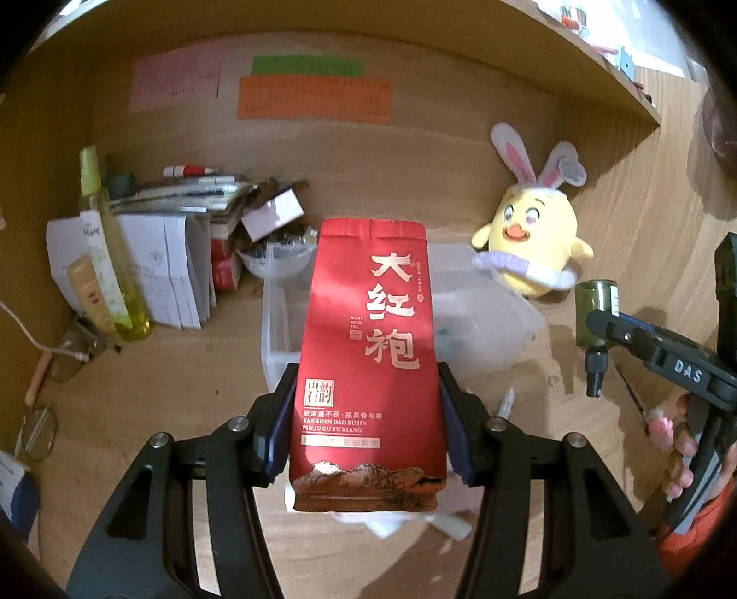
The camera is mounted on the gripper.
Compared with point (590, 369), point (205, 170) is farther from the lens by 14.0 cm.
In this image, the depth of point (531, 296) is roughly 42.4 cm.
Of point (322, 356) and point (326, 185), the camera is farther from point (326, 185).
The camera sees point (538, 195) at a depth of 34.7 cm.
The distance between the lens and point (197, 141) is 29.4 cm.
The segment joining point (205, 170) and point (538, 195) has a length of 47.4 cm.
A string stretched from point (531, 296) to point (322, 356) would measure 43.7 cm.
